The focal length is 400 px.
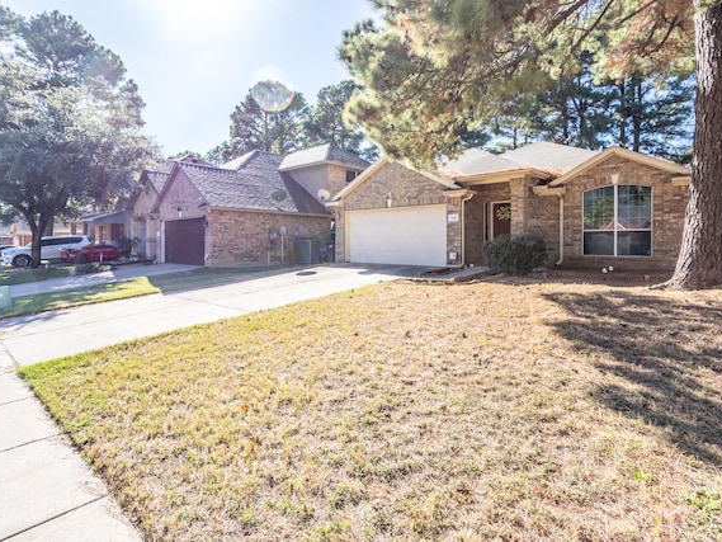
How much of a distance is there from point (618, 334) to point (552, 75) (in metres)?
6.00

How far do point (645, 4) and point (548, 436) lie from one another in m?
9.62

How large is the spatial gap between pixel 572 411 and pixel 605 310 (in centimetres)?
352

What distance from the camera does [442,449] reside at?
2765 millimetres

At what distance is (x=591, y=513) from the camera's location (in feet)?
6.89

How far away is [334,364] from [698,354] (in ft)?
12.5

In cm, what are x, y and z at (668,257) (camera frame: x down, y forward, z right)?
(-38, 1074, 836)

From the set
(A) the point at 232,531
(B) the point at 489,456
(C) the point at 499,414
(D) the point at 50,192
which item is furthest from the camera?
(D) the point at 50,192

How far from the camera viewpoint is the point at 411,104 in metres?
8.33

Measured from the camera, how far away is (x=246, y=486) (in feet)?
8.37

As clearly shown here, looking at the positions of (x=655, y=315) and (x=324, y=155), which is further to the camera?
(x=324, y=155)

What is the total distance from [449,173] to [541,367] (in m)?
10.6

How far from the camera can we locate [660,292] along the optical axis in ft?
22.5

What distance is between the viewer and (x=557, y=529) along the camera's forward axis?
6.61 feet

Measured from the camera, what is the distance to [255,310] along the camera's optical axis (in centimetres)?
771

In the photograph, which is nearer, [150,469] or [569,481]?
[569,481]

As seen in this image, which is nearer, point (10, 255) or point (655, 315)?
point (655, 315)

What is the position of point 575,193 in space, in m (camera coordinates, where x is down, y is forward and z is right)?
(-2.36, 12.06, 6.53)

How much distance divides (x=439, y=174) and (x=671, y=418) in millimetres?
11152

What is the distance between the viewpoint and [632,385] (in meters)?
3.50

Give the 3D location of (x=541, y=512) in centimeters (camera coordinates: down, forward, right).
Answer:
(129, 213, 97)

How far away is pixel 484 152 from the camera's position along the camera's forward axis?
50.2 feet

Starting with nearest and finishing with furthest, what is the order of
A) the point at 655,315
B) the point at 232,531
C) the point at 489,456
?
the point at 232,531
the point at 489,456
the point at 655,315
